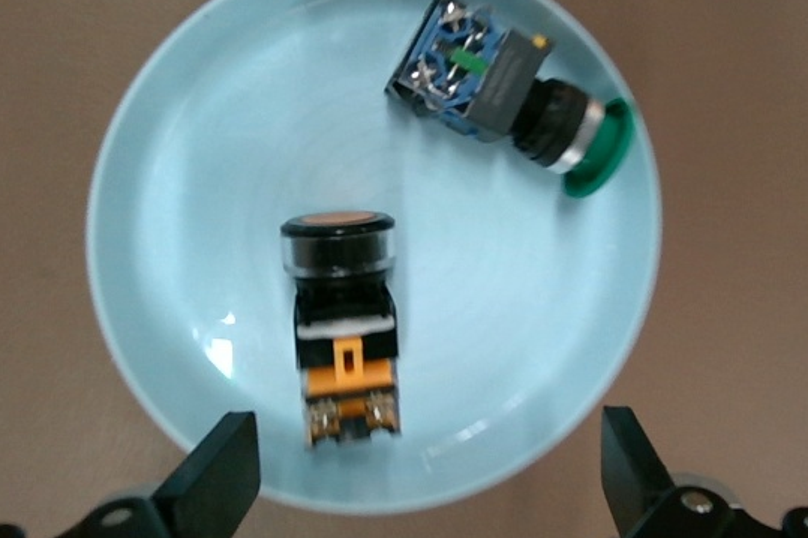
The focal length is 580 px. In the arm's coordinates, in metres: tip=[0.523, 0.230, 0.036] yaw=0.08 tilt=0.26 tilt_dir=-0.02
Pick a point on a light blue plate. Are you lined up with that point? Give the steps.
Light blue plate: pixel (257, 120)
Where the gripper would land: (407, 359)
Error right in the image: about -0.046 m
Error up in the image: about 0.086 m
Image right, in the arm's axes = (cos(yaw), sin(yaw)) = (cos(0.08), sin(0.08)) = (0.997, 0.080)
Image up, in the arm's axes = (-sin(yaw), cos(yaw)) = (-0.080, 0.997)
Move = error right * image right + error up * image up = -0.046 * (0.997, 0.080) + 0.086 * (-0.080, 0.997) = (-0.053, 0.082) m
Target = tip + move = (0.523, 0.230) + (-0.053, 0.082) = (0.470, 0.312) m
Length of the move = sqrt((-0.053)^2 + 0.082^2) = 0.098 m
Lined up (within 0.02 m)? 0.098 >= 0.02, so no
